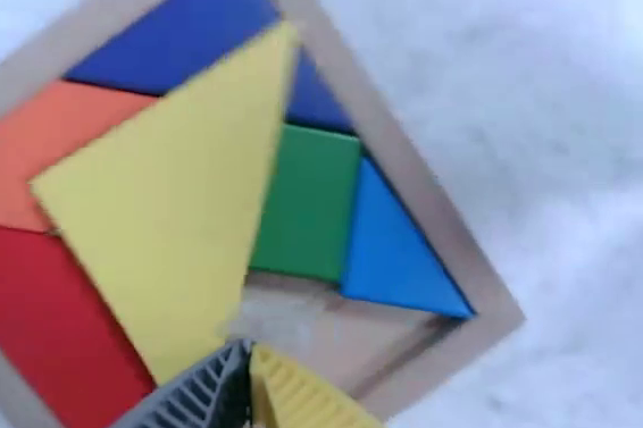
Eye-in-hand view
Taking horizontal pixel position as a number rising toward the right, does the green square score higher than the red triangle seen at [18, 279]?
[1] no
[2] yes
2

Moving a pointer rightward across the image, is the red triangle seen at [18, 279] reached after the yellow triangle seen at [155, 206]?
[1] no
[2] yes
1

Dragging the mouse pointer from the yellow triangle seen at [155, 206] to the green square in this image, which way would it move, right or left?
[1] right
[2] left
1

